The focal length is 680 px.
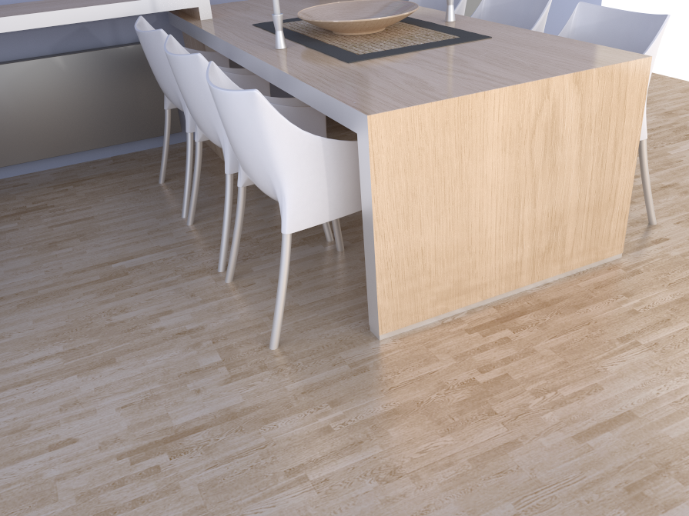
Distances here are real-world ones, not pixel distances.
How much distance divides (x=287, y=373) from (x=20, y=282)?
4.12 ft

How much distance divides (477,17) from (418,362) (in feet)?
6.19

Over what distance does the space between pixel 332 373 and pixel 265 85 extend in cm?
139

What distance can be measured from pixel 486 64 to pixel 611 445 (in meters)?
1.22

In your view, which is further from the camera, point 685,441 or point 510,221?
point 510,221

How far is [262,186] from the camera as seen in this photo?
205 cm

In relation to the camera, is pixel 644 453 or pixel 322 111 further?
pixel 322 111

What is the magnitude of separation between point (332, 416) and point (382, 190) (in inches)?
25.0

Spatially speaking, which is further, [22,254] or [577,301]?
[22,254]

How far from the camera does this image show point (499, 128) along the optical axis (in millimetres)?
1987

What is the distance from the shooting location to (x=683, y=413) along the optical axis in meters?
1.75

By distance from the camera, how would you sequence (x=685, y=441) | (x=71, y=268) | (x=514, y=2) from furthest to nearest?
(x=514, y=2)
(x=71, y=268)
(x=685, y=441)

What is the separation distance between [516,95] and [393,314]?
74 cm

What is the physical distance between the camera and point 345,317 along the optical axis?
225cm

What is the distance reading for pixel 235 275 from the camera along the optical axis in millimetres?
2557

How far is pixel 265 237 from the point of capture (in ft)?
9.26

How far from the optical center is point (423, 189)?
196 cm

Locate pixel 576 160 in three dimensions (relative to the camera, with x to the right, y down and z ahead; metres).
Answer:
(0.74, -0.31, 2.17)

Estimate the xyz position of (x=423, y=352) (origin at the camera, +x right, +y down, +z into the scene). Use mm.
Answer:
(240, 286, 2054)

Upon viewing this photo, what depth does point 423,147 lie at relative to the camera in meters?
1.90

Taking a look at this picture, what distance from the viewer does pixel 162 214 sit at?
3.10 metres

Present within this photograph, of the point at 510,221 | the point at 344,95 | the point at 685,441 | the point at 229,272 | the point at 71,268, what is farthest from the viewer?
the point at 71,268

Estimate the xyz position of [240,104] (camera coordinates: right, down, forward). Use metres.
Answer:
(-0.28, -0.42, 1.87)
